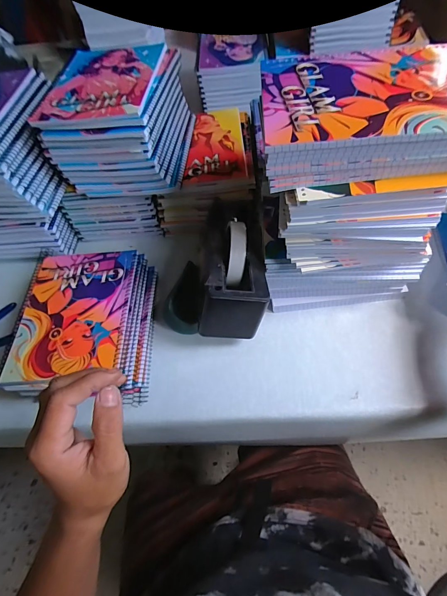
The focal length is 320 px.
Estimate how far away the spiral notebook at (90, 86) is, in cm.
44.4
